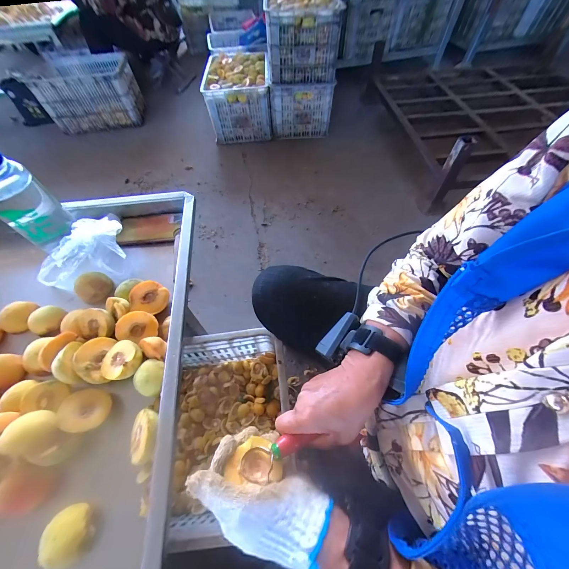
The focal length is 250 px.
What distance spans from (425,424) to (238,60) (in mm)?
1753

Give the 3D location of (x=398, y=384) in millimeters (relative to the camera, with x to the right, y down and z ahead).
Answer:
(118, 104, 260)

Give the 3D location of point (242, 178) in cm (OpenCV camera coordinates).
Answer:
(-22.3, -56.8, 134.2)

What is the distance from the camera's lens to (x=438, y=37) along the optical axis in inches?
71.10

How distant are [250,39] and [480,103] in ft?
4.53

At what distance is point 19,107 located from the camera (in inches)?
64.31

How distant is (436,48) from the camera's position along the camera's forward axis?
181.8 cm

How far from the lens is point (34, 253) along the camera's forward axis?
0.55 metres

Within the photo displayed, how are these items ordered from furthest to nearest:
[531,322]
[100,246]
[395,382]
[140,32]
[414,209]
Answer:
[140,32] > [414,209] > [100,246] > [395,382] > [531,322]

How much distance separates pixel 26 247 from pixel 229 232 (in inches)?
26.12

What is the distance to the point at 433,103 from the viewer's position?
4.762 feet

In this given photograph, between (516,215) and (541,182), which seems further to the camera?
(516,215)

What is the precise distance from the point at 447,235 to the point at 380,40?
209.7cm

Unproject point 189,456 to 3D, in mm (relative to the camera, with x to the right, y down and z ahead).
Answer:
(-224, 405, 592)

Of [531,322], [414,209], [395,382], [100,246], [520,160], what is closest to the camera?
[531,322]

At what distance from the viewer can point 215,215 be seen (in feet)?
3.88

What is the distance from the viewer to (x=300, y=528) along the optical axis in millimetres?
208

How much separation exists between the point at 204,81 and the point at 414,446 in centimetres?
166.2

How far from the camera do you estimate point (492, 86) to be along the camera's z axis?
1.58 m

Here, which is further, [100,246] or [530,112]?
[530,112]

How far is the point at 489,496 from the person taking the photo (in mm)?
156

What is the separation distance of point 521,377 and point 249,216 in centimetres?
114.2

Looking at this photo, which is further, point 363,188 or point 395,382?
point 363,188
